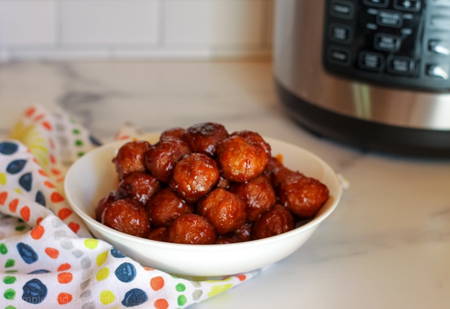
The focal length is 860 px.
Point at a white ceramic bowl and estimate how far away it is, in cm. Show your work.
Position in the image: (192, 255)
Edges: (74, 210), (325, 218)
Span in pixels = √((325 − 74)² + (218 − 210)²) = 251 px
Actual span ≈ 14.9 cm
Distance = focal length × actual span / span in pixels = 860 × 14.9 / 251 = 51.1 cm
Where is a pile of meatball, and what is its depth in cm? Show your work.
Position in the image: (207, 189)
Edges: (101, 199), (328, 191)
Span in pixels = √((328 − 101)² + (199 − 191)²) = 227 px
Actual span ≈ 14.1 cm
Distance = focal length × actual span / span in pixels = 860 × 14.1 / 227 = 53.4 cm
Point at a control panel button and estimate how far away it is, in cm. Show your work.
Position in the image: (387, 42)
Edges: (374, 40), (400, 44)
Span in pixels = √((400 − 374)² + (44 − 40)²) = 26 px
Actual span ≈ 2.0 cm
Distance = focal length × actual span / span in pixels = 860 × 2.0 / 26 = 66.2 cm
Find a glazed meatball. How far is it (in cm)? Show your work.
Position in the image: (194, 176)
Edges: (178, 194), (211, 158)
Span in pixels = √((211 − 178)² + (194 − 158)²) = 49 px
Actual span ≈ 3.0 cm
Distance = focal length × actual span / span in pixels = 860 × 3.0 / 49 = 52.7 cm
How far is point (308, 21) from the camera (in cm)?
69.7
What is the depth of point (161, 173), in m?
0.540
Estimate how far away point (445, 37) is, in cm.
62.5
